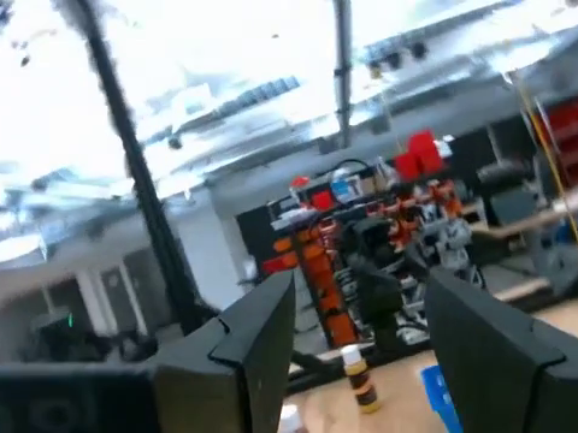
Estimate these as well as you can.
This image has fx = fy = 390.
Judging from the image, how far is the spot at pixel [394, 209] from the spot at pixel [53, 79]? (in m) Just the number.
2.53
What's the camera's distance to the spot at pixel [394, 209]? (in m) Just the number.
2.14
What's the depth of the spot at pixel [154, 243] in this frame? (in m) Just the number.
0.79
